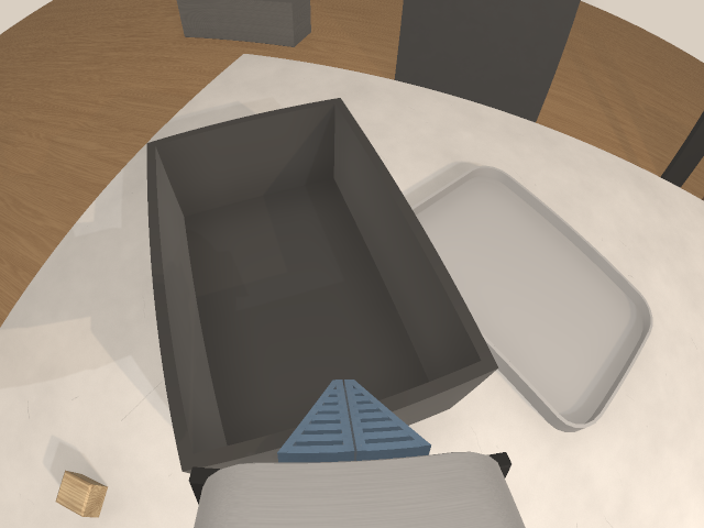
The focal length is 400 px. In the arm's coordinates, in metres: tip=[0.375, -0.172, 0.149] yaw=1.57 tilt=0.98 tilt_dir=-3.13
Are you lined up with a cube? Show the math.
Cube: at (81, 494)
Where the gripper would land if it went straight down: (335, 436)
Error right in the image ~ -0.164 m
Error up in the image ~ -0.052 m
Image right, in the arm's axes = (cos(yaw), sin(yaw)) = (cos(1.57), sin(1.57)) = (0.001, 1.000)
Image up, in the arm's axes = (-sin(yaw), cos(yaw)) = (-1.000, 0.001)
Move = error right * image right + error up * image up = -0.164 * (0.001, 1.000) + (-0.052) * (-1.000, 0.001) = (0.052, -0.164) m
New position = tip + move = (0.375, -0.172) + (0.052, -0.164) = (0.427, -0.336) m
Length of the move = sqrt(0.052**2 + (-0.164)**2) = 0.172 m
Lined up (within 0.02 m)? 0.172 >= 0.02, so no
